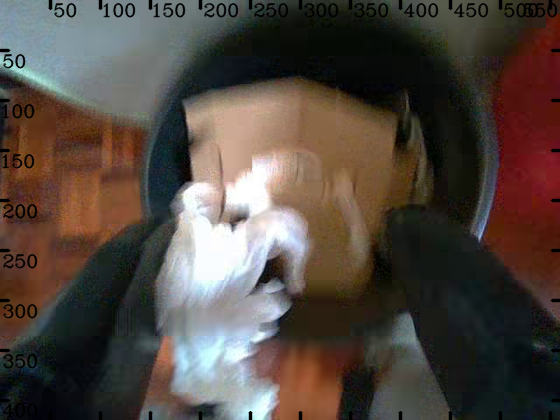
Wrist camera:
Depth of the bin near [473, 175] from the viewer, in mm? Around 275 mm
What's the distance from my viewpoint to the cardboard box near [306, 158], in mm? Around 425 mm
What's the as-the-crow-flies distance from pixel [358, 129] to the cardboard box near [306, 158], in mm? Around 88 mm
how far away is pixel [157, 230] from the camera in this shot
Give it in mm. Around 82 mm
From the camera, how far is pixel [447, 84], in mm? Around 280 mm
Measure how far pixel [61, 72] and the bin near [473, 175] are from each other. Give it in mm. Around 490 mm
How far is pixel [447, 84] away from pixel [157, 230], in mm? Around 277 mm
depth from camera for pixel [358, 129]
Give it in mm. Around 353 mm
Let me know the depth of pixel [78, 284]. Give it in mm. Around 64 mm
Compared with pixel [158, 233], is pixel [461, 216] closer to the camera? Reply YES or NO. NO
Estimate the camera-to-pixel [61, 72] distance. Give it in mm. Around 454 mm
